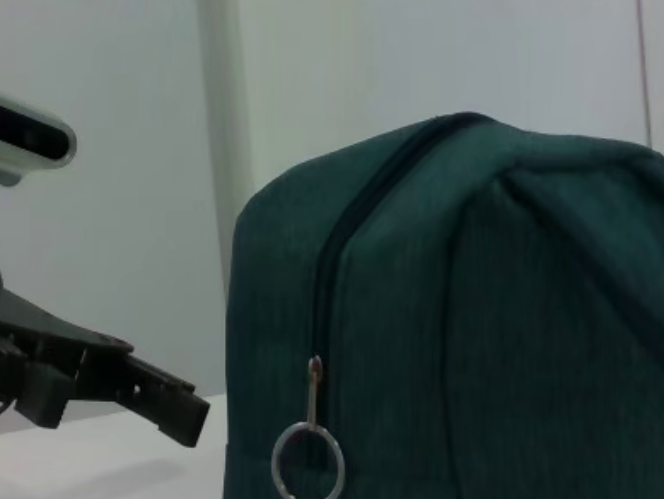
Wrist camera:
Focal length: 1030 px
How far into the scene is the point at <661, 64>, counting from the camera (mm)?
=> Approx. 739 mm
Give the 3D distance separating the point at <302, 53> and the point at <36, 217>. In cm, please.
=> Approx. 44.1 cm
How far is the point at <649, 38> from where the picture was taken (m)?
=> Approx. 0.744 m
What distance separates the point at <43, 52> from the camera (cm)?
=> Approx. 133.5 cm
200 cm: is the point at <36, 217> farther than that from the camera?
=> No
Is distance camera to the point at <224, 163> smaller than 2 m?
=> Yes
